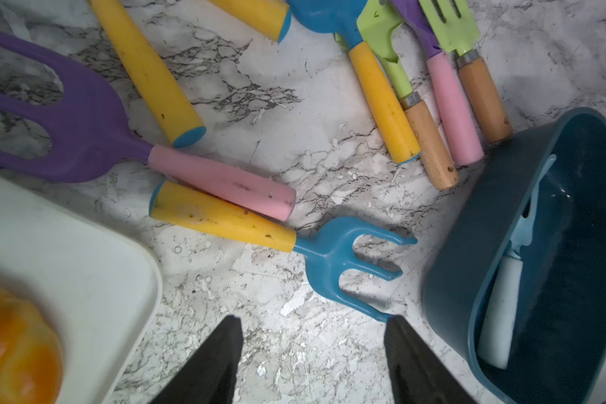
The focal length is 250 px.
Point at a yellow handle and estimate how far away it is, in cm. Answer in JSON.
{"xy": [177, 117], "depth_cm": 16.2}
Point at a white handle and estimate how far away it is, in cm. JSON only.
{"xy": [499, 320], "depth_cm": 24.2}
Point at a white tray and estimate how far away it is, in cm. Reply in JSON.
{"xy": [20, 244], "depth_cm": 15.5}
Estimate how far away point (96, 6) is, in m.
0.15
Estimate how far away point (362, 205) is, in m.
0.22
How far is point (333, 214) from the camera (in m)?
0.21
